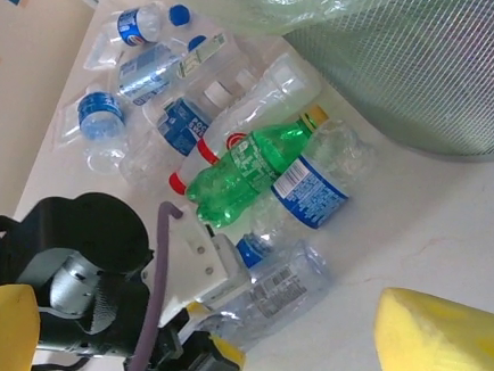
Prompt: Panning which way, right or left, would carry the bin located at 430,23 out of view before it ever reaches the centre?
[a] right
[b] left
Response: [b]

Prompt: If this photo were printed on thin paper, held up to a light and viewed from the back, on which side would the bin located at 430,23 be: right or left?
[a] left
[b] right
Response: [a]

